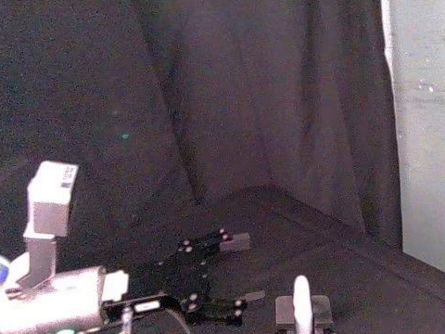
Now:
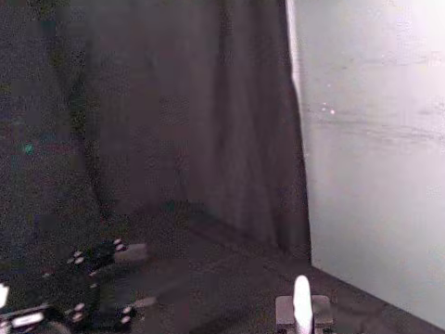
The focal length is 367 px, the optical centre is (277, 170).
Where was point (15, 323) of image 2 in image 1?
[136, 309]
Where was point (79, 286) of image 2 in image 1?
[191, 275]
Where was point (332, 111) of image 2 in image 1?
[430, 89]
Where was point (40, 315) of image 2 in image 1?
[157, 303]
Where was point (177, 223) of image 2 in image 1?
[267, 209]
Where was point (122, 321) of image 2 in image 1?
[235, 314]
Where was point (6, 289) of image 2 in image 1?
[127, 275]
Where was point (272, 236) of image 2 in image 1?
[360, 223]
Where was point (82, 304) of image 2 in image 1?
[196, 294]
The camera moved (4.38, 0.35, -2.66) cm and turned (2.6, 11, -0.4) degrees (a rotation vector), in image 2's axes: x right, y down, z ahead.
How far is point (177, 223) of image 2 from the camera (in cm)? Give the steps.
Same point in image 1: (267, 209)
Lens distortion: small
Without the rotation = (267, 209) rotated by (-2.6, -11, 0.4) degrees = (195, 227)
Disparity in x = 195 - 177 = 18 px
Pixels from centre = 195 - 277 = -82 px
Depth = (focal length * move right - pixels from centre * move ahead) / disparity = (367 * 4.38 - (-82) * (-2.66)) / 18 = (1607.46 - 218.12) / 18 = 1389.34 / 18 = 77.2 cm
